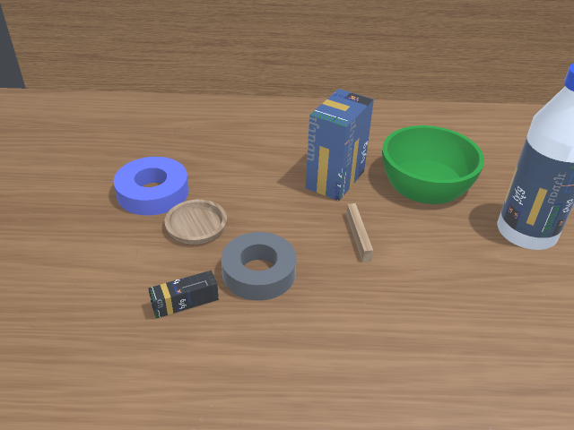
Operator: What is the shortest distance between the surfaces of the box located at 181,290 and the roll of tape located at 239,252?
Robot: 1.1 centimetres
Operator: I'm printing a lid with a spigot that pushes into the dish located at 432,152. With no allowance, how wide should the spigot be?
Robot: 9.2 centimetres
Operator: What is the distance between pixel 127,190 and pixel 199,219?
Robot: 7.5 centimetres
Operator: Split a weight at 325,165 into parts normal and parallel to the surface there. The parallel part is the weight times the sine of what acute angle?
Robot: 90°
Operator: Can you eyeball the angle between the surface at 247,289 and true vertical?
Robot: 0°
